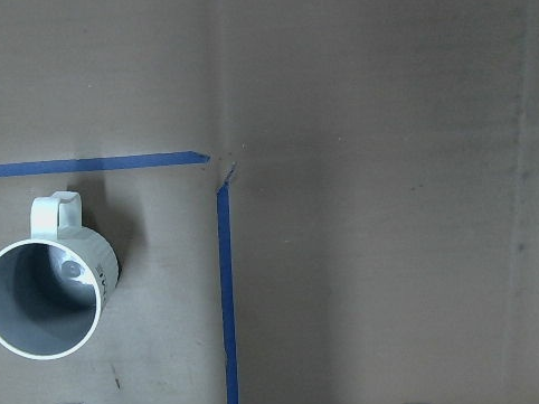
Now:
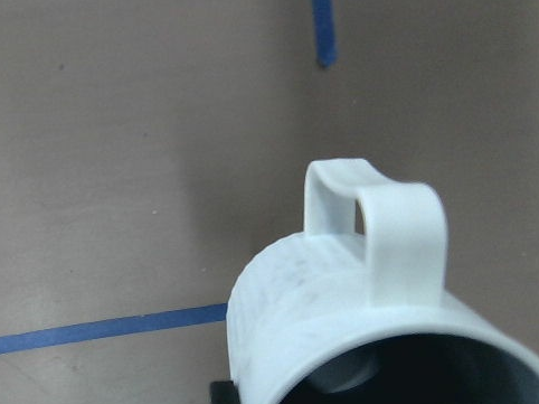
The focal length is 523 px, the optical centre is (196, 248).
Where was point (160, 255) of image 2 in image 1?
[94, 116]
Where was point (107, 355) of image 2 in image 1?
[53, 185]
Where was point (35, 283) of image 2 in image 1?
[5, 129]
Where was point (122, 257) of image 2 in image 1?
[67, 115]
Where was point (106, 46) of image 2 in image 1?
out of view
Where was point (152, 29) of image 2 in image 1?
out of view
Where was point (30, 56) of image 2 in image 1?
out of view
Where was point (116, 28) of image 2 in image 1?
out of view
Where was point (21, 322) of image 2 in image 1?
out of view
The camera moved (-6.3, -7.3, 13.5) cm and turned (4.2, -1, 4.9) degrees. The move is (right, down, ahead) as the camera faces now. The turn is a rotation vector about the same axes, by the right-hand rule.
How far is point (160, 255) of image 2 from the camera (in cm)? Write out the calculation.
Same point in image 1: (94, 116)
Lens distortion: small
With the camera's turn undone = (94, 116) rotated by (-4.2, 1, -4.9) degrees = (96, 165)
Parallax in y = 165 − 255 = -90 px
Pixels from centre = 165 − 248 = -83 px
Depth = (focal length × move down − pixels from centre × move ahead) ÷ parallax = (523 × (-7.3) − (-83) × 13.5) ÷ (-90) = (-3817.9 − (-1120.5)) ÷ (-90) = -2697.4 ÷ (-90) = 30.0 cm
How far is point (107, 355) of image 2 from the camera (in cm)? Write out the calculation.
Same point in image 1: (53, 185)
Lens distortion: small
With the camera's turn undone = (53, 185) rotated by (-4.2, 1, -4.9) degrees = (60, 236)
Parallax in y = 236 − 355 = -119 px
Pixels from centre = 236 − 248 = -12 px
Depth = (focal length × move down − pixels from centre × move ahead) ÷ parallax = (523 × (-7.3) − (-12) × 13.5) ÷ (-119) = (-3817.9 − (-162)) ÷ (-119) = -3655.9 ÷ (-119) = 30.7 cm
